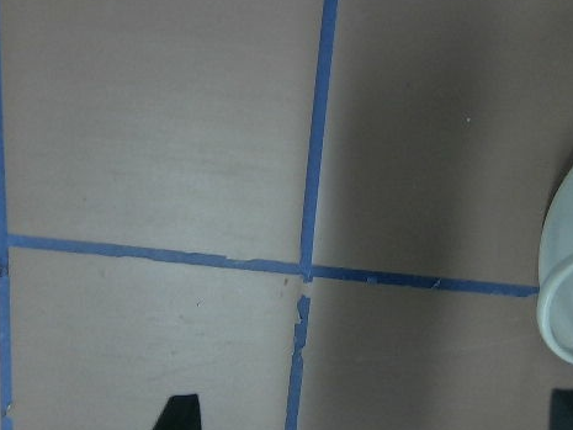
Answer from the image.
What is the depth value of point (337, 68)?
41.4 centimeters
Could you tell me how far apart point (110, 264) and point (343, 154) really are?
20.4 centimeters
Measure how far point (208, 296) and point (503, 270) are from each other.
23.5 centimeters
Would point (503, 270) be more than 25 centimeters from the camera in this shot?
Yes
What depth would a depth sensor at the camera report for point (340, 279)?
45.4 centimeters
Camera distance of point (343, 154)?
42.9 centimeters
